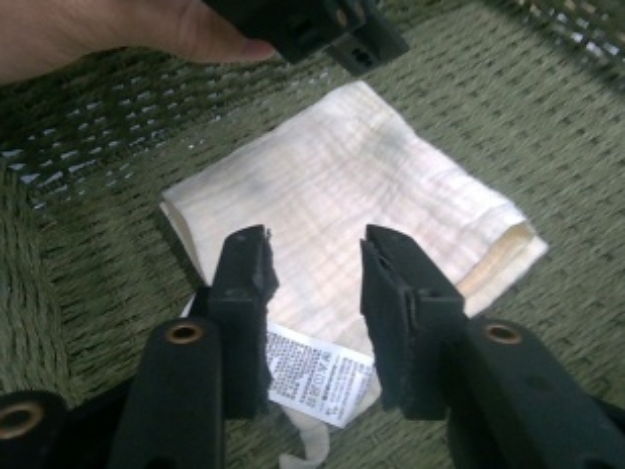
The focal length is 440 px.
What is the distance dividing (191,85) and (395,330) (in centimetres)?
22.9

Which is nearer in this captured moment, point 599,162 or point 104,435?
point 104,435

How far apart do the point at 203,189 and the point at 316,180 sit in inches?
2.33

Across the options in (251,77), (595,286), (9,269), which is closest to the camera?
(9,269)

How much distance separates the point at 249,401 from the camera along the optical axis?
0.255 feet

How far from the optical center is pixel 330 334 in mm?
195

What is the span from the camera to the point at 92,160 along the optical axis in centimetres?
26.3

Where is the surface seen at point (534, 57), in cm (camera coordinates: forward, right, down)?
(31.0, 15.0, -12.0)

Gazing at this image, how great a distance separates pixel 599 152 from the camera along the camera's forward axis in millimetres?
268

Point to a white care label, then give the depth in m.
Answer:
[316, 370], 0.174 m

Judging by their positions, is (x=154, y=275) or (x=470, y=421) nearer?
(x=470, y=421)

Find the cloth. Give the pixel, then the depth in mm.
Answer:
[356, 197], 231 mm

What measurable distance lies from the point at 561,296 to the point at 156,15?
0.705 feet

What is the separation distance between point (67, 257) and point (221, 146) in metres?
0.112

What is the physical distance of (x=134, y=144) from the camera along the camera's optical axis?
0.890ft

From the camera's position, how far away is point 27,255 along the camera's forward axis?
213mm

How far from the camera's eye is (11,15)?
108mm

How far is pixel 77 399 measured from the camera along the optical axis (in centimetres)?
19.5

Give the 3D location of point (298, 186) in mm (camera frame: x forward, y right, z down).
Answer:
(230, -8, -25)
